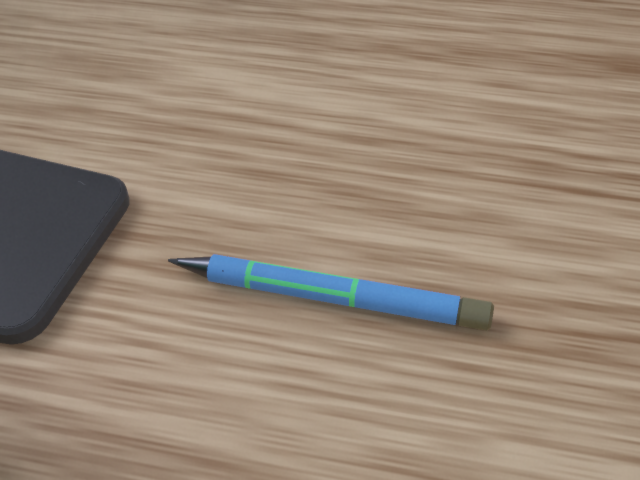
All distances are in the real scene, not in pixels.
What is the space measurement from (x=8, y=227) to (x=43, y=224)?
12 millimetres

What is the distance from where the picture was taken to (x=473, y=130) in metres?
0.332

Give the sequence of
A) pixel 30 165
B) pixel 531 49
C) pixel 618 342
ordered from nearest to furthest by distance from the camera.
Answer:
pixel 618 342 < pixel 30 165 < pixel 531 49

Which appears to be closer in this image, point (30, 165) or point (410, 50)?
point (30, 165)

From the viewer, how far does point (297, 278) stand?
27.3 centimetres

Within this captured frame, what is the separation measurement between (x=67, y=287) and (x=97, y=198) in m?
0.038

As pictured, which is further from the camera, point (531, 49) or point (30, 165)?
point (531, 49)

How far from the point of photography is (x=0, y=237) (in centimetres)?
29.0

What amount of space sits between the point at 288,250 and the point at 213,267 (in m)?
0.029

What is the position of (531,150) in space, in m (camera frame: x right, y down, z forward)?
(0.081, -0.034, 0.323)

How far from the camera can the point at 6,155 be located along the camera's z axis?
12.54 inches

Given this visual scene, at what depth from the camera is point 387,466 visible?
0.238 m

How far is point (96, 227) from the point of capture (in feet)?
0.959

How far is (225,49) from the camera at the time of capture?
0.373 metres

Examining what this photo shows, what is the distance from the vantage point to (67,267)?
0.920 feet

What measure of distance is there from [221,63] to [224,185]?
7.6 centimetres

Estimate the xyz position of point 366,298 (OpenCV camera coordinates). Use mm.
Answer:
(15, 19, 269)

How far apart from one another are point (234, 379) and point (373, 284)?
0.174 feet

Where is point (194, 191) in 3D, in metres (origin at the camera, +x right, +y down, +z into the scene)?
(-0.046, -0.018, 0.314)

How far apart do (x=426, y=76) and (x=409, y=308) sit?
0.419 ft

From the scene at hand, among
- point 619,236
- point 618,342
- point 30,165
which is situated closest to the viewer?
point 618,342

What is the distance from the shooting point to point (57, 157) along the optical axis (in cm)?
32.9
